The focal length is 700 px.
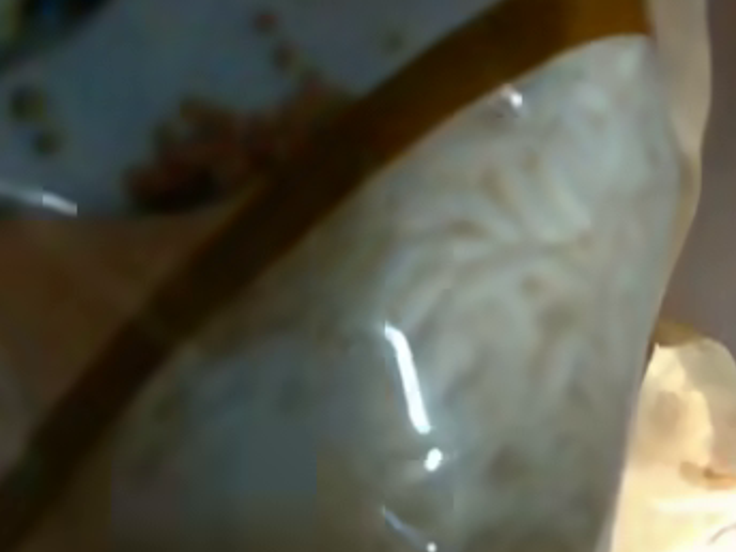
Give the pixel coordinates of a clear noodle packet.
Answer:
(371, 369)

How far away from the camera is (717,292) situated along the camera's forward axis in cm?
20.0

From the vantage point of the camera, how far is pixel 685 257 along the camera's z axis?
0.657 ft

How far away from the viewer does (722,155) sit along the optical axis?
0.625 ft

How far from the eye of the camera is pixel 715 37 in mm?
183
